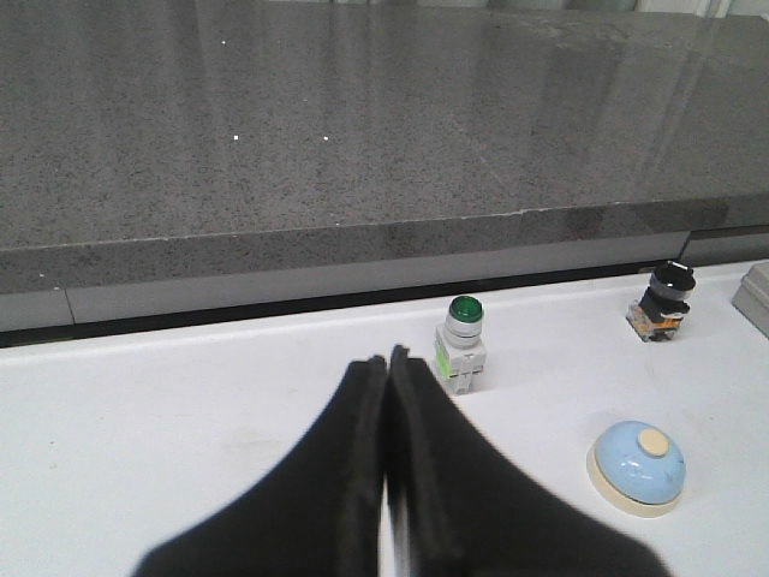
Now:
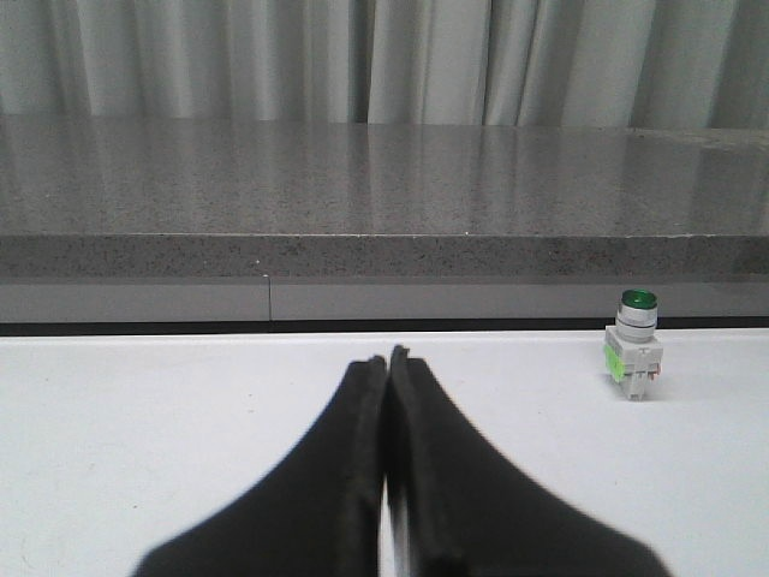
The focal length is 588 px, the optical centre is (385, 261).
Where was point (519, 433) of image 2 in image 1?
hidden
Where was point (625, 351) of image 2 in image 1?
[451, 359]
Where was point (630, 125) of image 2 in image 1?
[488, 6]
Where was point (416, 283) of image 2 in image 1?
[243, 275]
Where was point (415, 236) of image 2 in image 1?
[235, 234]
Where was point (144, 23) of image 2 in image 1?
out of view
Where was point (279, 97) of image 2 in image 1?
out of view
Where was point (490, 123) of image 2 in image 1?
[340, 1]
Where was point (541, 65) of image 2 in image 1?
out of view
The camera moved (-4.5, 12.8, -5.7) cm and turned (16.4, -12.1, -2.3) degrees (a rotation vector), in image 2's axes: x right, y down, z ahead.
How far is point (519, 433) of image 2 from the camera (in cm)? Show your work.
Same point in image 1: hidden, so can't triangulate
Depth ≈ 41.3 cm
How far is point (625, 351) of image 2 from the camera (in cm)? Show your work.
Same point in image 1: (451, 359)
Lens distortion: small
Corrected for the turn = (451, 359) rotated by (-16.4, 12.1, 2.3) degrees = (588, 563)
Disparity in y = 563 − 351 = 212 px
Pixels from centre = 563 − 261 = 302 px
Depth = (focal length × move down − pixels from centre × move ahead) ÷ disparity = (588 × 12.8 − 302 × (-5.7)) ÷ 212 = (7526.4 − (-1721.4)) ÷ 212 = 9247.8 ÷ 212 = 43.6 cm
